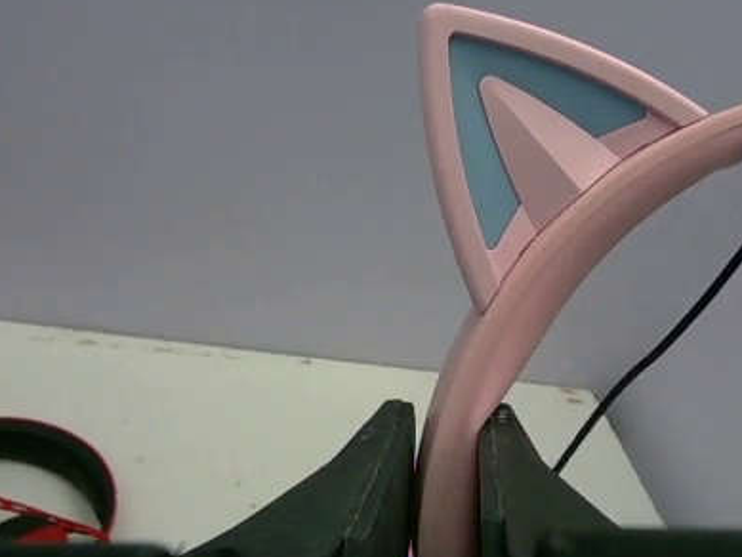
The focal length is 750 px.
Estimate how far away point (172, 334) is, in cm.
78.3
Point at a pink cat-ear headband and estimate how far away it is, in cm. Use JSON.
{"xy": [559, 145], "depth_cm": 13.2}
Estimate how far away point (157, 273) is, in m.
0.73
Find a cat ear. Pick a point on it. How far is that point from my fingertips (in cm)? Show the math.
Where the fingertips would meet: pixel (445, 418), depth ~ 14.9 cm
Cat ear: pixel (531, 115), depth ~ 13.1 cm
Forward = object depth - fingertip depth = 13.1 - 14.9 = -1.8 cm
Right of the fingertips ~ 1.6 cm
Down from the fingertips ~ -5.5 cm
Total distance = sqrt(forward**2 + right**2 + down**2) = sqrt((-1.8)**2 + 1.6**2 + (-5.5)**2) = 6.0 cm
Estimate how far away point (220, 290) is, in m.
0.77
